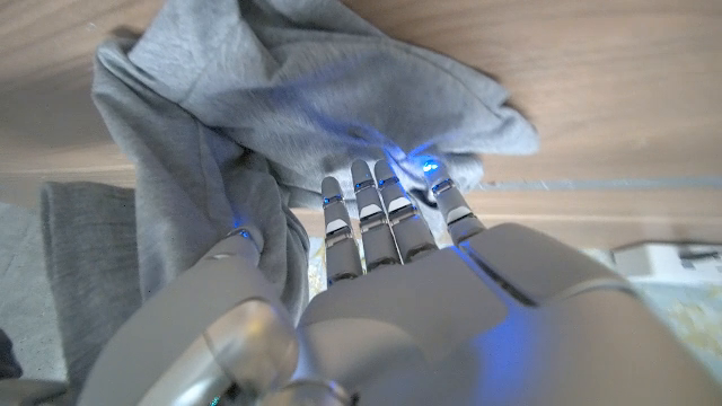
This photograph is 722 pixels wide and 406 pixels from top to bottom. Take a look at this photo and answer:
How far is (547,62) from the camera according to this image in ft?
0.42

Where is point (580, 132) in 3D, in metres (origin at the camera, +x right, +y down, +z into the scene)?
(0.156, -0.049, 0.175)

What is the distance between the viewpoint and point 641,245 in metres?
0.38

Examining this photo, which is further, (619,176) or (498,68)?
(619,176)

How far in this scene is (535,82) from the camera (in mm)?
141

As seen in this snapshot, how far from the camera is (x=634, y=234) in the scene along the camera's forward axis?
1.139ft

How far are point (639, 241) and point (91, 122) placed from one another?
2.269 ft

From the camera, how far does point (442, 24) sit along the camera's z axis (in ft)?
0.38

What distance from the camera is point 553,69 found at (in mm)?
132

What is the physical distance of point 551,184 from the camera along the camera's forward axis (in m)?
0.24

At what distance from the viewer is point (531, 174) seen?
0.23m

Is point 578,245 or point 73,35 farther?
point 578,245

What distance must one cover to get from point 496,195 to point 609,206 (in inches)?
4.87

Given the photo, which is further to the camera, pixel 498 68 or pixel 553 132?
pixel 553 132

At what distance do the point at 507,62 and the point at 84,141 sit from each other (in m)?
0.39

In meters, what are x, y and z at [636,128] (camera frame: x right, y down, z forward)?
(0.185, -0.049, 0.165)

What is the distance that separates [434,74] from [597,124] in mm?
124
